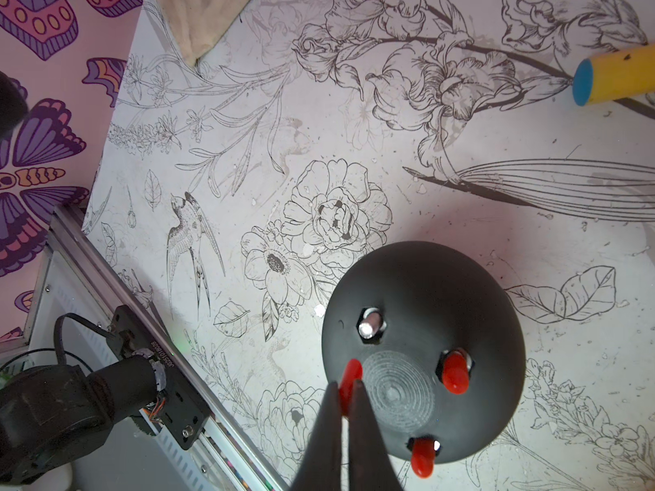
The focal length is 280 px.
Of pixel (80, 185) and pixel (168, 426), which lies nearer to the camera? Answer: Pixel (168, 426).
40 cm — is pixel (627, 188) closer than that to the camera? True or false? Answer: True.
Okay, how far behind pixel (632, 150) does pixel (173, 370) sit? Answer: Around 21.1 cm.
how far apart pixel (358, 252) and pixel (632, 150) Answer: Around 19.7 cm.
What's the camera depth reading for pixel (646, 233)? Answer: Around 16.4 cm.
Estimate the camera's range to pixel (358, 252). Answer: Around 25.1 cm.
